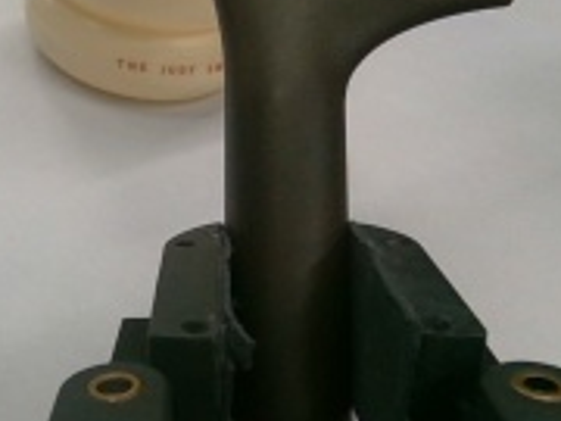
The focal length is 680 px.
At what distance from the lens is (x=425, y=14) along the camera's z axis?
10.0 centimetres

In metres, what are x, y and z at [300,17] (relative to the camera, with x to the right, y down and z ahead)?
(0.002, -0.026, 0.096)

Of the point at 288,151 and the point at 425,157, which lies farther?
the point at 425,157

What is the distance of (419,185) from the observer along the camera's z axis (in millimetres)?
296

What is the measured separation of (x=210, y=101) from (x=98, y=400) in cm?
25.1

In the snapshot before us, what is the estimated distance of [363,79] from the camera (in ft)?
1.16

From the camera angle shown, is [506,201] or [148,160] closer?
[148,160]

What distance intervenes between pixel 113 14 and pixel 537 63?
0.27 meters

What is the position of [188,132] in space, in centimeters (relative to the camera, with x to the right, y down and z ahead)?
(-3.9, -3.2, 28.4)

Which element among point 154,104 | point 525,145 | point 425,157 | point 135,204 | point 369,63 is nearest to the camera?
point 135,204

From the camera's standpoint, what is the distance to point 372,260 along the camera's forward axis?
84 mm

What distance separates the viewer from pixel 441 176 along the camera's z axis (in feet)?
1.00

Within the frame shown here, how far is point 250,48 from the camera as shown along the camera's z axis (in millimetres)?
96

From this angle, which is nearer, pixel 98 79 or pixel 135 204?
pixel 135 204

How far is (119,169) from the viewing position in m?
0.25

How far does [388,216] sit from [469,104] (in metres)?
0.12

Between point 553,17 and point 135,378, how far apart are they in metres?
0.48

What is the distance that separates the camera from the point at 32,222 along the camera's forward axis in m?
0.22

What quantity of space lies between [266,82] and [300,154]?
0.036 ft

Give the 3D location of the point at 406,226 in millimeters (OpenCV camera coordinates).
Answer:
(49, 7, 273)

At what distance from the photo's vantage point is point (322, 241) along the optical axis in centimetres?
9.0

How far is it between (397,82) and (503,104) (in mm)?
58

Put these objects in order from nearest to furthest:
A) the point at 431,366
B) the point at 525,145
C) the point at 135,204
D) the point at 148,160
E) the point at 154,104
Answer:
the point at 431,366 → the point at 135,204 → the point at 148,160 → the point at 154,104 → the point at 525,145
